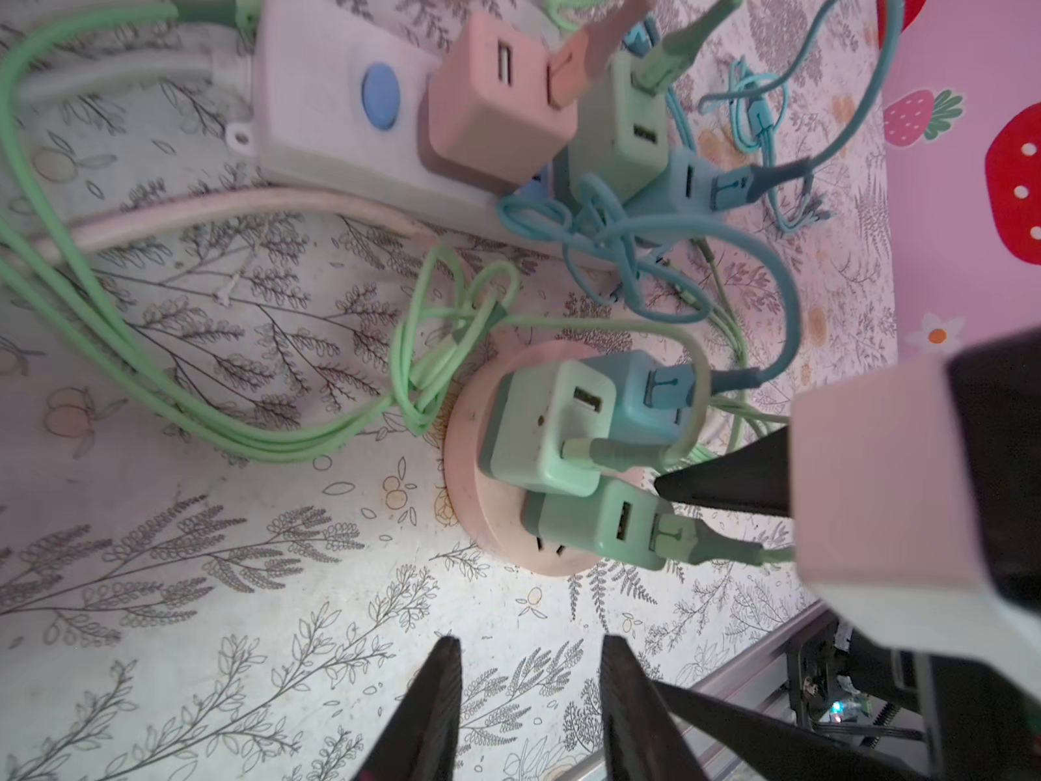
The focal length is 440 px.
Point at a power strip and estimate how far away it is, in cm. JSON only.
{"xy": [311, 137], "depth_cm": 14.0}
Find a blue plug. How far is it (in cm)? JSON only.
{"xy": [653, 386], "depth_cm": 15.9}
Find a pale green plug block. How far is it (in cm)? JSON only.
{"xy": [619, 148], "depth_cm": 16.2}
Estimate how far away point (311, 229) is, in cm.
16.6
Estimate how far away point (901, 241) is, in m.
0.611
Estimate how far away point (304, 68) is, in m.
0.140
